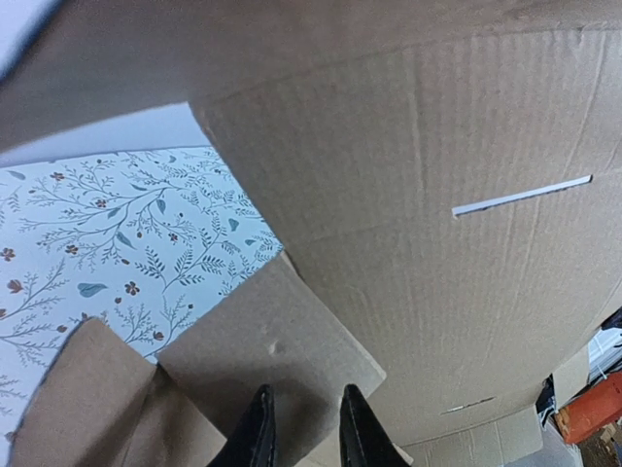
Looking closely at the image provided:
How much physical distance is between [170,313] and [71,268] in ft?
0.388

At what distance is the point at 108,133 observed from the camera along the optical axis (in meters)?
0.421

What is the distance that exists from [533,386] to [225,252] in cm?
40.9

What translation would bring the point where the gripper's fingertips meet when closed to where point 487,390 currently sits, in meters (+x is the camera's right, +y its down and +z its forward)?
(0.145, 0.078, 0.127)

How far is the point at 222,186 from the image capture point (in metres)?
0.569

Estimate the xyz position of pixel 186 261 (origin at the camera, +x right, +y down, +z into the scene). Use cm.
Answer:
(-15.2, 4.1, 39.4)

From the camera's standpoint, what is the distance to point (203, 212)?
1.591 ft

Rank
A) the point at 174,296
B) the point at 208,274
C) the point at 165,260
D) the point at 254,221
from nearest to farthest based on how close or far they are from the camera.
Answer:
the point at 174,296
the point at 165,260
the point at 208,274
the point at 254,221

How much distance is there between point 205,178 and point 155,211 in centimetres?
15.0

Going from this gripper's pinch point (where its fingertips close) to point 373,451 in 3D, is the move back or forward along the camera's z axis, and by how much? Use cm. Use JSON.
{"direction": "back", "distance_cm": 3.3}

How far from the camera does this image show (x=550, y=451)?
527 mm

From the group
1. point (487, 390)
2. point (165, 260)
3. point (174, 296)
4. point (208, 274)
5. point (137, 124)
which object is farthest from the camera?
point (137, 124)

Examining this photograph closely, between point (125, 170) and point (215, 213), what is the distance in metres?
0.156

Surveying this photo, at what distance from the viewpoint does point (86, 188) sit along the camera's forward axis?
1.206ft

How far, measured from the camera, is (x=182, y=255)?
0.398 metres

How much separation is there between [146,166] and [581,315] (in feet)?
1.836

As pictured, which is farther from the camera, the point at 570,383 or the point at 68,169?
the point at 68,169

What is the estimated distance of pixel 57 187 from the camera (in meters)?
0.335

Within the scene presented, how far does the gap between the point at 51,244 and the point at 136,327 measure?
133 millimetres

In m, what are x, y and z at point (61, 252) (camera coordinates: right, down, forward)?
(-0.262, 0.025, 0.285)

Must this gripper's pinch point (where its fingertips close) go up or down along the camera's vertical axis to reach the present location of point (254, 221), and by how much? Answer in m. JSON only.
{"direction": "up", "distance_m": 0.065}

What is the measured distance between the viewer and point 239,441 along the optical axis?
6.3 centimetres

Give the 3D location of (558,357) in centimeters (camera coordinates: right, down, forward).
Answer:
(21.1, 10.8, 21.0)

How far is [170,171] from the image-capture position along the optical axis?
0.509m

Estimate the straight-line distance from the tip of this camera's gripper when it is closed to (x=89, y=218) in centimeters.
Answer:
36.7

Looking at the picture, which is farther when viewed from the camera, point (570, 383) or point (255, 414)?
point (570, 383)

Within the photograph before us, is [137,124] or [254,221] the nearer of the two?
[137,124]
